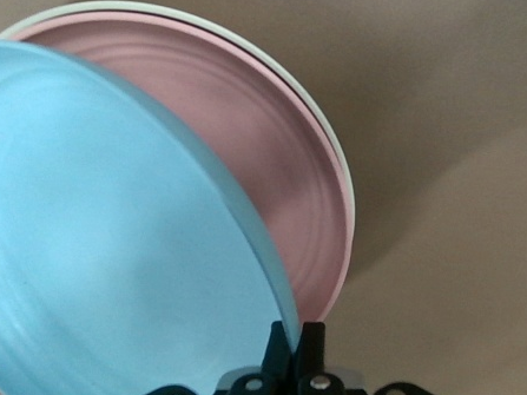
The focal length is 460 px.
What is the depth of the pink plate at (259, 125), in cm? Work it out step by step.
Real size: about 13.6 cm
Opposite edges: (98, 11), (349, 250)
Apparent size = sqrt((349 - 98)^2 + (250 - 11)^2) = 347 px
Distance from the camera = focal length * real size / apparent size = 460 * 13.6 / 347 = 18.0 cm
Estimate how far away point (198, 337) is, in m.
0.180
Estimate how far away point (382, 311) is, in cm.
26.8
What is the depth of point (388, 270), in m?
0.254
